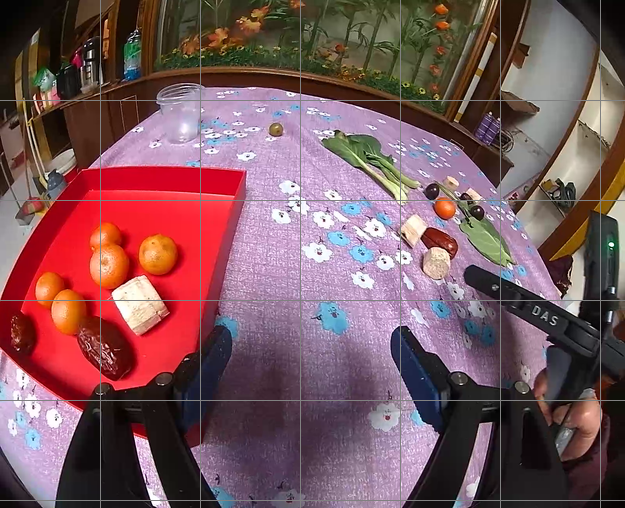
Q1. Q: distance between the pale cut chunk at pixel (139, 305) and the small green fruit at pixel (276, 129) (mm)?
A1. 335

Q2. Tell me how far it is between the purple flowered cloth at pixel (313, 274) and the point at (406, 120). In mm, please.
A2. 1390

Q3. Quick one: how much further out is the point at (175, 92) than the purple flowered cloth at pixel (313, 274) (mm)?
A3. 44

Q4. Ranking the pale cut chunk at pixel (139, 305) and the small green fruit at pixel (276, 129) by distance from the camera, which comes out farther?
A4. small green fruit

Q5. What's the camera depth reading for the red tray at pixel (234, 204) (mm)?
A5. 195

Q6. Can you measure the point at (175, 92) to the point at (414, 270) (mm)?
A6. 412

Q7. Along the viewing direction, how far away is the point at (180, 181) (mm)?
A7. 223

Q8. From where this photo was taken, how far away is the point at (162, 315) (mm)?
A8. 138

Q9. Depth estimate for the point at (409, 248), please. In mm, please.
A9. 255

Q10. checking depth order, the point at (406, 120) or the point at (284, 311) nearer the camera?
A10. point at (284, 311)

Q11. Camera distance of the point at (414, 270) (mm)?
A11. 235

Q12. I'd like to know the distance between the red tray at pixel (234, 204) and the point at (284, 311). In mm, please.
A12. 100

